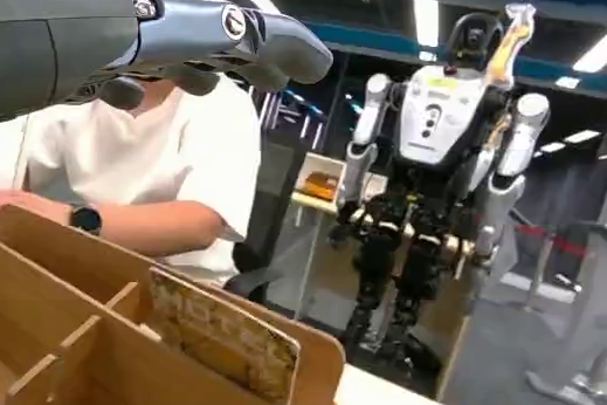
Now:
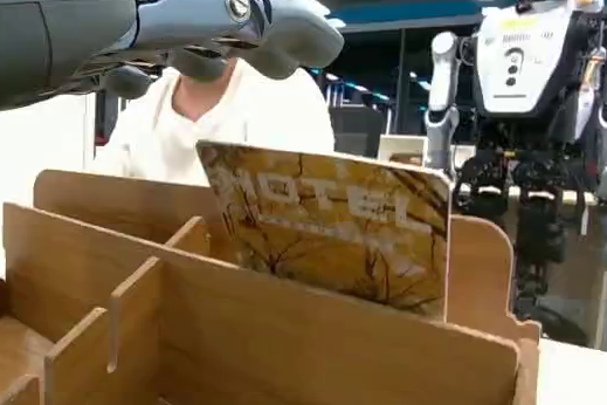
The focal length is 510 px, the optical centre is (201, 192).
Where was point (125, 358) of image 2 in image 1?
[61, 391]
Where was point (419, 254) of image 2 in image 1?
[277, 374]
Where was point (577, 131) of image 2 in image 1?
[470, 188]
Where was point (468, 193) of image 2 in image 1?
[370, 224]
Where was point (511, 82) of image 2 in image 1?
[426, 134]
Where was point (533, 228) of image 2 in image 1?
[416, 268]
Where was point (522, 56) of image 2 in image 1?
[439, 114]
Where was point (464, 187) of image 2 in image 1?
[368, 218]
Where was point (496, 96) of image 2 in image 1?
[411, 144]
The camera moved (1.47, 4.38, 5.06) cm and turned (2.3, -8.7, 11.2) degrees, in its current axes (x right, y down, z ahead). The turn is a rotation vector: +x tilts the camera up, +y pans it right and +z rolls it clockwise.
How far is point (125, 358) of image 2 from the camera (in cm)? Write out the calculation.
Same point in image 1: (61, 391)
Lens distortion: small
With the camera's turn undone = (61, 391) rotated by (-2.3, 8.7, -11.2) degrees = (182, 426)
Disparity in y = 426 - 358 = 68 px
Pixels from centre = 426 - 192 = 234 px
Depth = (focal length × move down - pixels from centre × move ahead) / disparity = (510 × 4.38 - 234 × 5.06) / 68 = (2233.8 - 1184.04) / 68 = 1049.76 / 68 = 15.4 cm
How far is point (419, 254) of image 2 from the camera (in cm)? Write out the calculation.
Same point in image 1: (277, 374)
Lens distortion: small
With the camera's turn undone = (277, 374) rotated by (-2.3, 8.7, -11.2) degrees = (399, 378)
Disparity in y = 378 - 254 = 124 px
Pixels from centre = 378 - 192 = 186 px
Depth = (focal length × move down - pixels from centre × move ahead) / disparity = (510 × 4.38 - 186 × 5.06) / 124 = (2233.8 - 941.16) / 124 = 1292.64 / 124 = 10.4 cm
